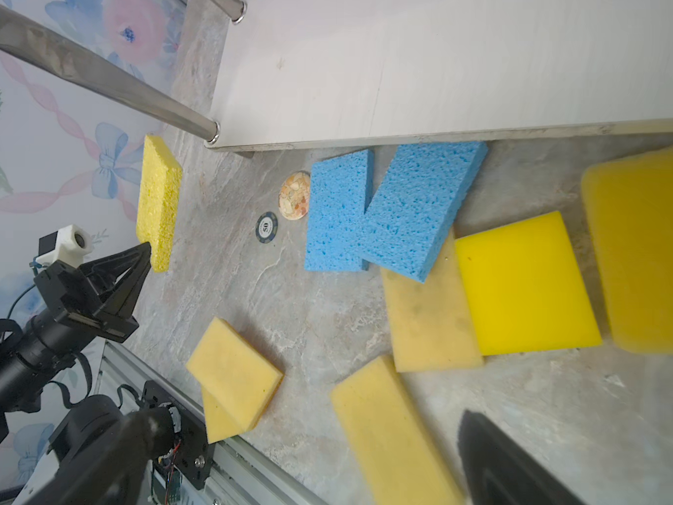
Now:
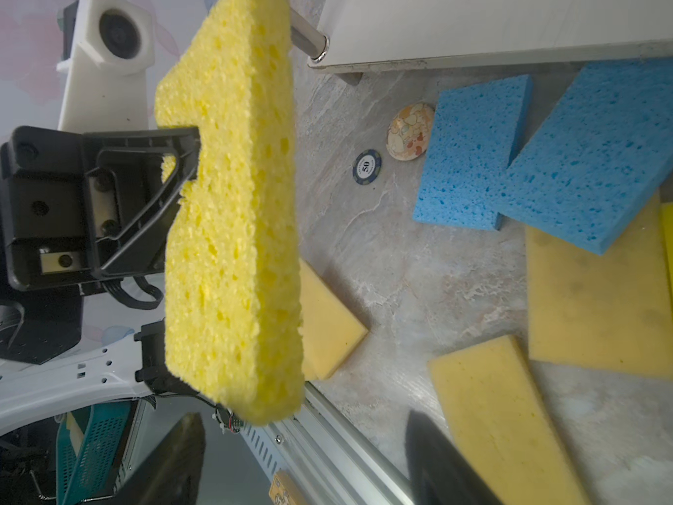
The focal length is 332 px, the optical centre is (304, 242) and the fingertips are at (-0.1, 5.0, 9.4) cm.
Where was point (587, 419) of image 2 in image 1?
[443, 411]
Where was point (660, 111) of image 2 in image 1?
[441, 176]
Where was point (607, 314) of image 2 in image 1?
[437, 326]
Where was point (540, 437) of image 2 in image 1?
[413, 436]
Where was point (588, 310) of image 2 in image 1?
[425, 325]
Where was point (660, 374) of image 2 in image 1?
[474, 365]
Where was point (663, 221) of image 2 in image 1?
[457, 252]
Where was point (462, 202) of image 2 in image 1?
[338, 251]
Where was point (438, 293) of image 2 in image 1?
[332, 329]
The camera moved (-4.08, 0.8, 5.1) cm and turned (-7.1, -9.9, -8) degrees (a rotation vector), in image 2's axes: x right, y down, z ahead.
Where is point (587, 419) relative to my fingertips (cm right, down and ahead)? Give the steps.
Match in image 1: (443, 411)
Lens distortion: small
With the camera's turn undone = (443, 411) rotated by (7.1, 9.9, 8) degrees = (482, 395)
Parallax in x = 482 - 587 = -105 px
Pixels from centre = 482 - 304 = 178 px
Depth = (focal length * move right - pixels from centre * move ahead) / parallax = (332 * (-4.08) - 178 * 5.1) / (-105) = (-1354.56 - 907.8) / (-105) = -2262.36 / (-105) = 21.5 cm
Right of the camera: about 18.5 cm
Down from the camera: about 10.8 cm
From the fingertips = (right, down, depth) - fingertips = (18.5, 10.8, 21.5) - (-0.1, 5.0, 9.4) = (18.6, 5.8, 12.1) cm
Between the fingers? no
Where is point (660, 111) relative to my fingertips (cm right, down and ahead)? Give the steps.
Match in image 1: (441, 176)
Lens distortion: small
With the camera's turn undone = (441, 176) rotated by (7.1, 9.9, 8) degrees = (532, 150)
Parallax in x = 532 - 660 = -128 px
Pixels from centre = 532 - 304 = 228 px
Depth = (focal length * move right - pixels from centre * move ahead) / parallax = (332 * (-4.08) - 228 * 5.1) / (-128) = (-1354.56 - 1162.8) / (-128) = -2517.36 / (-128) = 19.7 cm
Right of the camera: about 21.3 cm
Down from the camera: about -7.3 cm
From the fingertips = (right, down, depth) - fingertips = (21.3, -7.3, 19.7) - (-0.1, 5.0, 9.4) = (21.4, -12.3, 10.3) cm
Between the fingers? no
